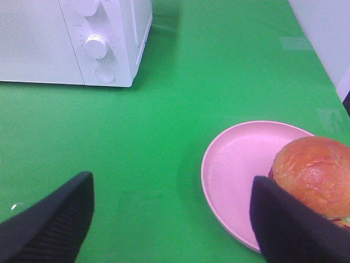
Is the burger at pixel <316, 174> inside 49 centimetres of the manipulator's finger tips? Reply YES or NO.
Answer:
YES
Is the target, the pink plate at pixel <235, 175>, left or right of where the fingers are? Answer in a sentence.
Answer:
To bring the tool in line with the pink plate at pixel <235, 175>, nudge it right.
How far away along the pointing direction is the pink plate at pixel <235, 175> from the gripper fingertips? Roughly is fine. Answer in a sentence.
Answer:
The pink plate at pixel <235, 175> lies ahead of the gripper tips, along the gripper axis, by 10 inches.
